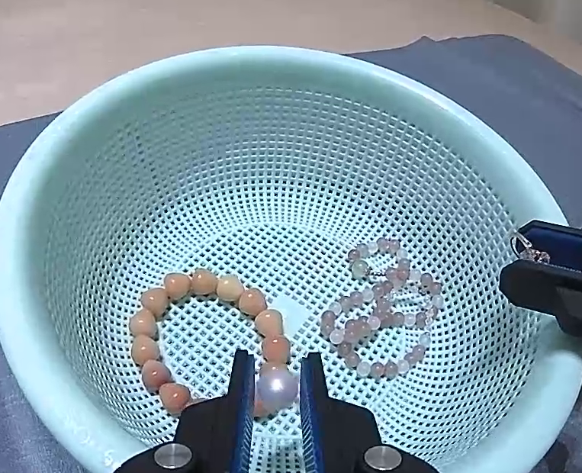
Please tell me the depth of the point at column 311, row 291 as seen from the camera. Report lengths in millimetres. About 212 millimeters from the camera.
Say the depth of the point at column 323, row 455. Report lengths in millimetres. Estimated at 80 millimeters.
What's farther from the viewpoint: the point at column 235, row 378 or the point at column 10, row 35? The point at column 10, row 35 is further away.
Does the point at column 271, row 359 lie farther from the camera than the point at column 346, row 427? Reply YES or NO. YES
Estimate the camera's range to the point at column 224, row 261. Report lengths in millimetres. Depth: 216 millimeters.
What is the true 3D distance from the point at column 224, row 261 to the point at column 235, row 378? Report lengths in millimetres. My estimate is 116 millimeters.
